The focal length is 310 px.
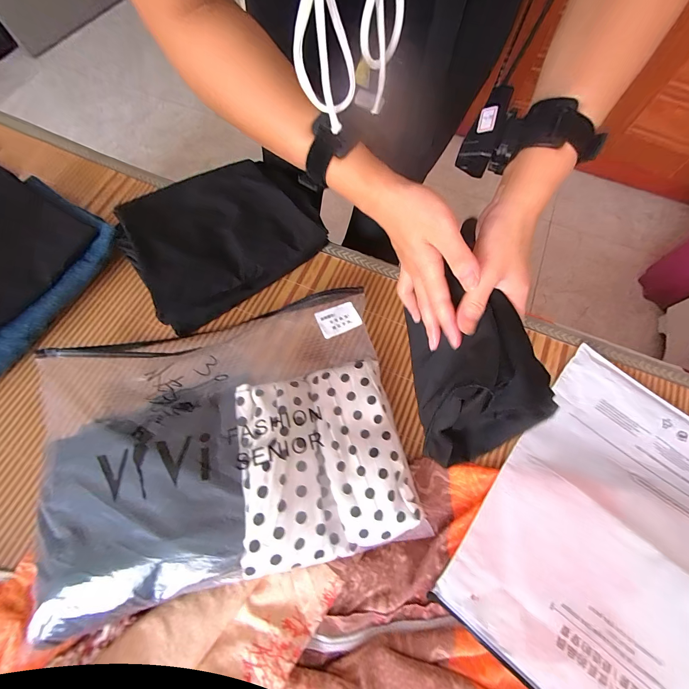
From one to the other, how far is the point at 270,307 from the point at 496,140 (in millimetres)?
367

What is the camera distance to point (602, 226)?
44.64 inches

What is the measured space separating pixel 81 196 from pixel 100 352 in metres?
0.356

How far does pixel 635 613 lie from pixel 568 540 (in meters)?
0.083

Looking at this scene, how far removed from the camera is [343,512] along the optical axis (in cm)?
36.0

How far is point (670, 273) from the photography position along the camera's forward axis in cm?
93.5

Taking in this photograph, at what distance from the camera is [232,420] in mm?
386

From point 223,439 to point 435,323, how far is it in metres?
0.272

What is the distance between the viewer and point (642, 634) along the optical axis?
335 millimetres

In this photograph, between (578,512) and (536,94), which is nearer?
(536,94)

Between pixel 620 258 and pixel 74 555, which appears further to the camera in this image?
pixel 620 258

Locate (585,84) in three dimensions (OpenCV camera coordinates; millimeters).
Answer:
(179, -193, 231)

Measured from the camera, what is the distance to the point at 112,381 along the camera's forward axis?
1.515ft

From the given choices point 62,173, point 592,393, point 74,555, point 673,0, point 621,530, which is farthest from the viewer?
point 62,173

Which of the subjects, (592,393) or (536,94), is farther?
(592,393)

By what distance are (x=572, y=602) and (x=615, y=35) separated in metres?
0.530

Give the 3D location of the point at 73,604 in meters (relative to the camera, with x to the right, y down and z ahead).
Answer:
(-0.272, 0.260, 0.311)

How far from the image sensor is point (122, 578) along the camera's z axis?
0.310 meters

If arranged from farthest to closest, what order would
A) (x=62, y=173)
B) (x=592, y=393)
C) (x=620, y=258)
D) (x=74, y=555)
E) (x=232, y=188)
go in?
(x=620, y=258), (x=62, y=173), (x=232, y=188), (x=592, y=393), (x=74, y=555)

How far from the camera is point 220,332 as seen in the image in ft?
1.620

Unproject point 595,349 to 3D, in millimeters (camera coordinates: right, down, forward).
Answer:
(397, 8, 491)

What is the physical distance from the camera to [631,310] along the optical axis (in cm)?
101.3

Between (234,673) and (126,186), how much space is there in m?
0.762
